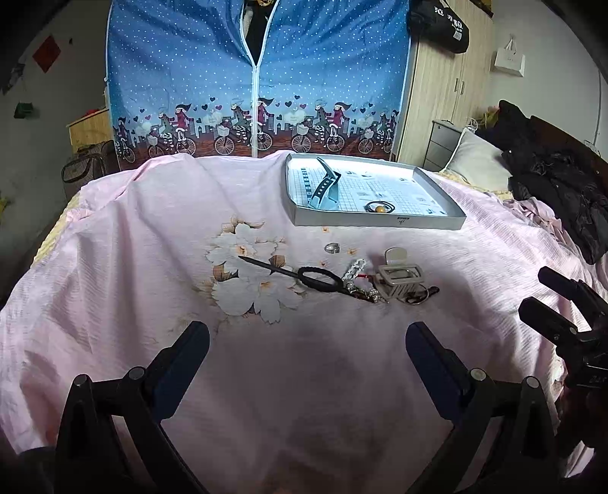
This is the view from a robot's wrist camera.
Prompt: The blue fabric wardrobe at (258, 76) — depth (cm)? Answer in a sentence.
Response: The blue fabric wardrobe at (258, 76) lies at roughly 79.1 cm from the camera.

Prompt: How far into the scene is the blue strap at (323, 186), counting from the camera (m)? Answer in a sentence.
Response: From the viewpoint of this photo, the blue strap at (323, 186) is 0.361 m away.

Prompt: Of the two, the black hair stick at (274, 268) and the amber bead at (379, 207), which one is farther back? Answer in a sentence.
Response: Out of the black hair stick at (274, 268) and the amber bead at (379, 207), the one further from the camera is the amber bead.

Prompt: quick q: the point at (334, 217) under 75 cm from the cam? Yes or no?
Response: Yes

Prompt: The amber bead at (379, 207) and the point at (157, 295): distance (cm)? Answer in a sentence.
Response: The point at (157, 295) lies at a distance from the amber bead at (379, 207) of about 35.9 cm.

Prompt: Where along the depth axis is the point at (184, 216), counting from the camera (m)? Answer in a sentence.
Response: Relative to the camera, the point at (184, 216) sits at a depth of 0.333 m.

